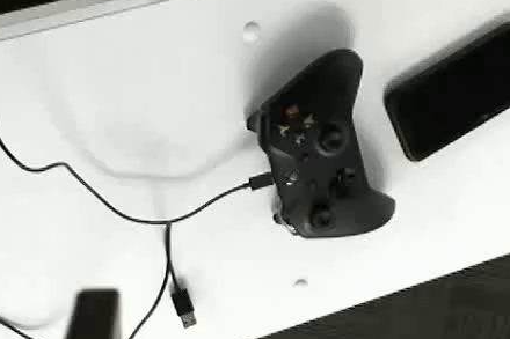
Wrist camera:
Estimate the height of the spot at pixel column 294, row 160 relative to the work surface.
0.045m
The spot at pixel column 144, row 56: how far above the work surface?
0.000m
